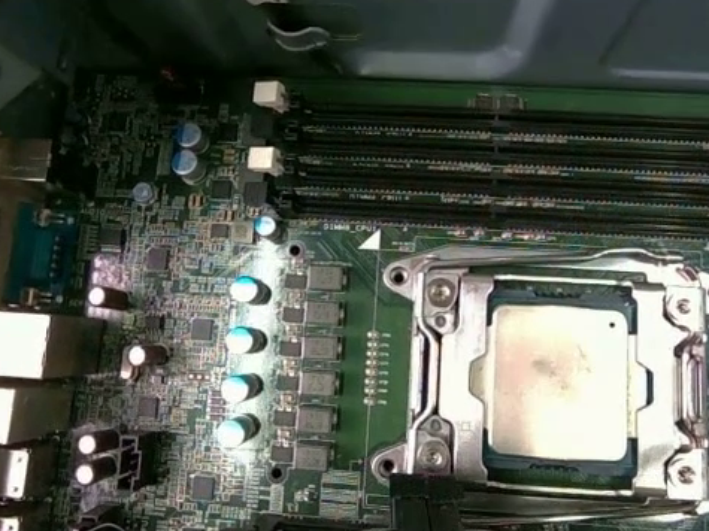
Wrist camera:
(1) Tell me the distance from the camera to the cpu cover near (690, 393). (Unit: cm) Use a full sentence.
Solution: Measured from the camera, the cpu cover near (690, 393) is 16.1 cm away.
(2) What's the straight distance from the surface at (470, 118) over to the cpu cover near (690, 393)? (Unit: cm) Use a full sentence.
Solution: As the crow flies, the surface at (470, 118) to the cpu cover near (690, 393) is 10.2 cm.
(3) Can you tell if the surface at (470, 118) is more than 30 cm away from the camera?
Solution: no
(4) Quick one: depth of the surface at (682, 339)? (Unit: cm) Use a full sentence.
Solution: Looking through the camera, the surface at (682, 339) is about 16.3 cm away.
(5) What is the distance between the camera and the surface at (541, 415)? (Unit: cm) Use a full sentence.
Solution: The depth of the surface at (541, 415) is 16.3 cm.
